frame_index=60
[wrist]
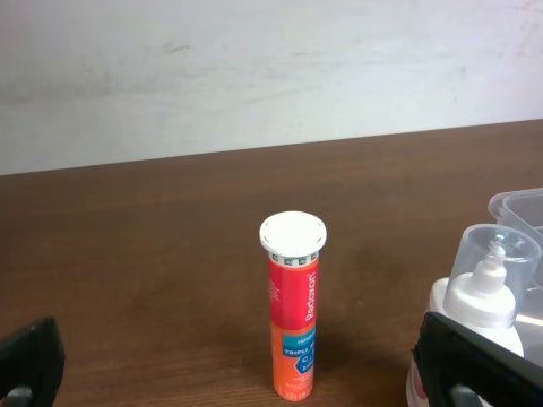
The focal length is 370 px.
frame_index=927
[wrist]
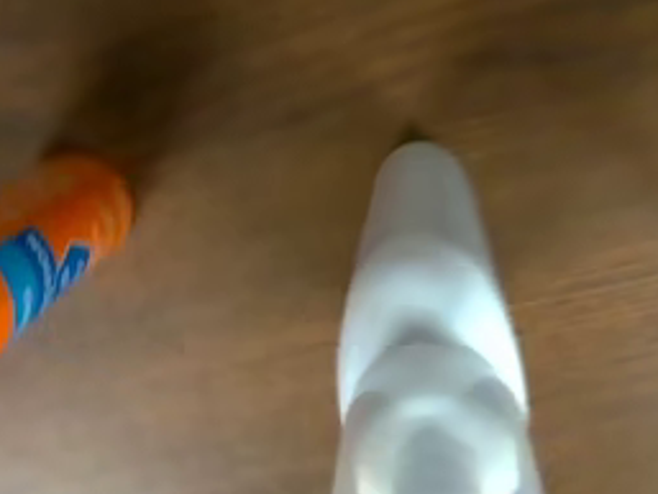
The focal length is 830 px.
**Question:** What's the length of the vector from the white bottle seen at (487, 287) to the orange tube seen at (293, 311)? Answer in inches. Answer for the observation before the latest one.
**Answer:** ~3.9 inches

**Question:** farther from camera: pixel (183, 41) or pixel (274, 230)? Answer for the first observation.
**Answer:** Pixel (183, 41)

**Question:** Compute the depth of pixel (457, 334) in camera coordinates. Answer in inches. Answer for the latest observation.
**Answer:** ~5.1 inches

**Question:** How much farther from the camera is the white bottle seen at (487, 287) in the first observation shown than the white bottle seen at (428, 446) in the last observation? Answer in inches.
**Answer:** 3.2 inches

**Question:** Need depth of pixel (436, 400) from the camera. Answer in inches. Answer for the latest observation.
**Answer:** ~4.6 inches

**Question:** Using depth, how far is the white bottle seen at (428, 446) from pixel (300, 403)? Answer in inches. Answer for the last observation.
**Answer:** ~5.6 inches

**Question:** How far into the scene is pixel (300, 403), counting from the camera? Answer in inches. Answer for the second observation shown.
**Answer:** ~9.9 inches

